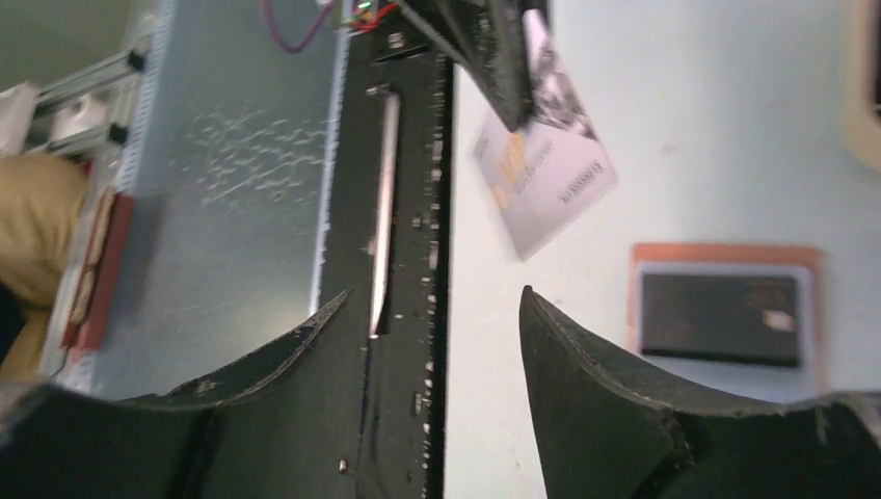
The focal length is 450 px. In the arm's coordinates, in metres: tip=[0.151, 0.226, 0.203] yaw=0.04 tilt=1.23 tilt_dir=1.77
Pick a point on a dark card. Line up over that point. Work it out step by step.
Dark card: at (717, 317)
Going straight down, the gripper lands at: (554, 347)
Error right in the image ≈ 0.103 m
Error up in the image ≈ 0.013 m
Image right, in the arm's axes = (cos(yaw), sin(yaw)) = (cos(0.04), sin(0.04)) = (0.999, 0.040)
Image up, in the arm's axes = (-sin(yaw), cos(yaw)) = (-0.040, 0.999)
Move = error right · image right + error up · image up = 0.103 · (0.999, 0.040) + 0.013 · (-0.040, 0.999) = (0.102, 0.017) m
Goal = tip + move = (0.151, 0.226) + (0.102, 0.017) = (0.253, 0.243) m
Length of the move = √(0.102² + 0.017²) = 0.103 m
Lined up already (within 0.02 m)? 0.103 ≥ 0.02, so no
